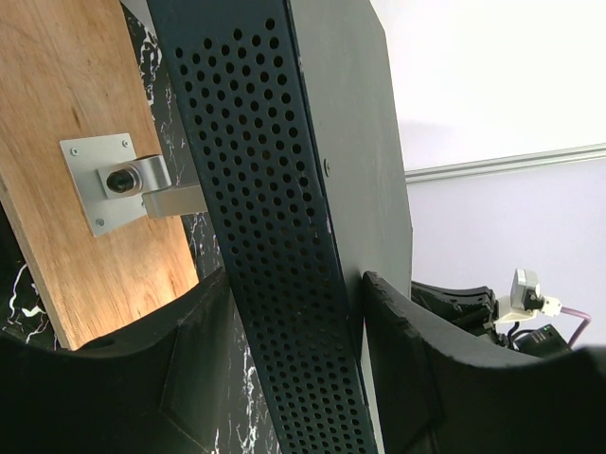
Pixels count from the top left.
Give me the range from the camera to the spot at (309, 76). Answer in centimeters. 11.0 centimeters.
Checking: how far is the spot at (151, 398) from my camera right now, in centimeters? 6.6 centimeters.
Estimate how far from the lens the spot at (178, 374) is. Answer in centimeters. 8.0 centimeters.
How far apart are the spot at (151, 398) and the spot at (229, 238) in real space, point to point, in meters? 0.070 meters.
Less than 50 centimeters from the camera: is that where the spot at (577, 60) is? No.
